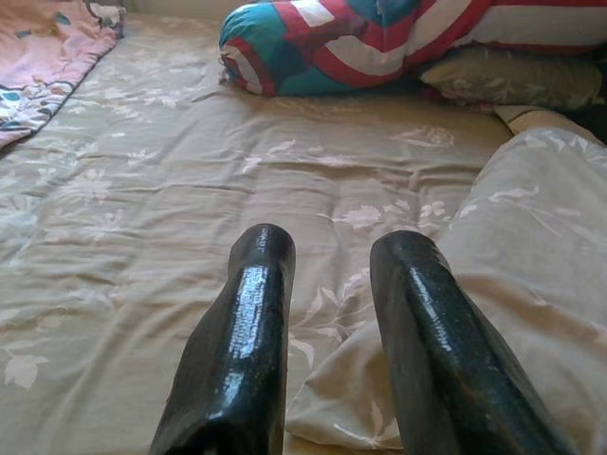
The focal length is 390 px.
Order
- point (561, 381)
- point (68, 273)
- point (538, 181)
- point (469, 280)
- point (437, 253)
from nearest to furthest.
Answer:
point (437, 253)
point (561, 381)
point (469, 280)
point (68, 273)
point (538, 181)

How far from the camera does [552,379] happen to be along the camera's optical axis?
0.288 metres

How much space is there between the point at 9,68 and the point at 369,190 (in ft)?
2.586

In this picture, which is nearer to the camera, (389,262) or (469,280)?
(389,262)

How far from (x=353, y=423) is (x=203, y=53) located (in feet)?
3.277

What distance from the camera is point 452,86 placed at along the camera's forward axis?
83.3 centimetres

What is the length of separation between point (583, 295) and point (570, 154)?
0.294 m

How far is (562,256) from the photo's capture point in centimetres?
39.9

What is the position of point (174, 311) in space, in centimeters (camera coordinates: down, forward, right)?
(9.1, 42.3, -14.4)

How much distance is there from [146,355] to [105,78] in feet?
2.383

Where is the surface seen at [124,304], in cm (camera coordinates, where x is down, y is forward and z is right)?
(8.4, 42.3, -20.0)

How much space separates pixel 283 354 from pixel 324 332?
365 mm

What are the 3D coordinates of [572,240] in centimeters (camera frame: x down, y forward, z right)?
(1.2, 42.3, 29.5)

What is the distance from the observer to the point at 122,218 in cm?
52.9

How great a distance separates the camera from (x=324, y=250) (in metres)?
0.527

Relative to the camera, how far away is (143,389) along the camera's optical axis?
0.356 m

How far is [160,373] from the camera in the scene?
37.0 centimetres

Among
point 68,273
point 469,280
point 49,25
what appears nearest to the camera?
point 469,280

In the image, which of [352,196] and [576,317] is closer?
[576,317]

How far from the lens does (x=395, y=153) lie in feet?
2.416

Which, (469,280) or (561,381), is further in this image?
(469,280)

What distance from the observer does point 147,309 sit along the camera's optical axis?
1.382 feet

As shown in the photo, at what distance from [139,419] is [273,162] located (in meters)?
0.453
